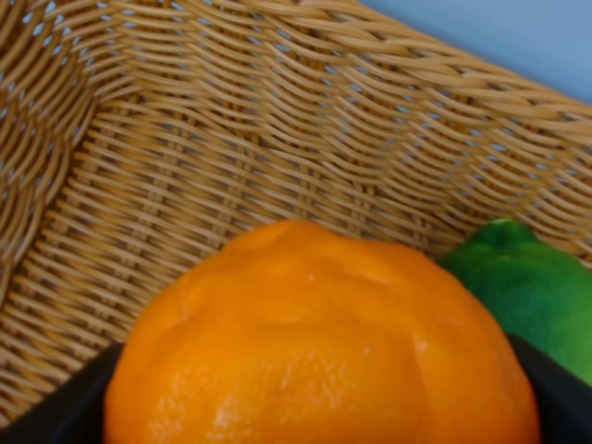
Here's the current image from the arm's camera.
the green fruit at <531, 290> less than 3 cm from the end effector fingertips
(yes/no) no
